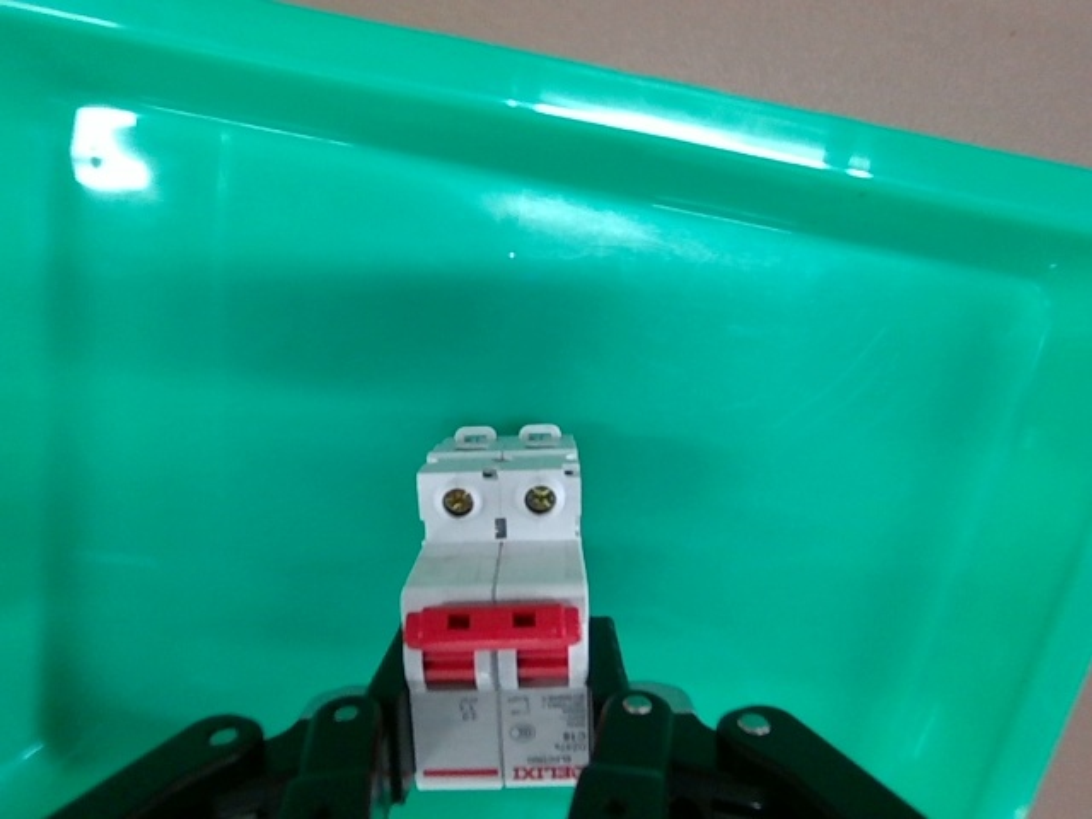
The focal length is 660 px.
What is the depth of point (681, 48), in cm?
17.1
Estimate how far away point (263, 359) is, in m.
0.190
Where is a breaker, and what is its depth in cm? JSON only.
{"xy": [495, 596], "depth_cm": 12.7}
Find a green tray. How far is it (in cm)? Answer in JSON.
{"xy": [309, 243], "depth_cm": 18.2}
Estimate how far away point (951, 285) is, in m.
0.184
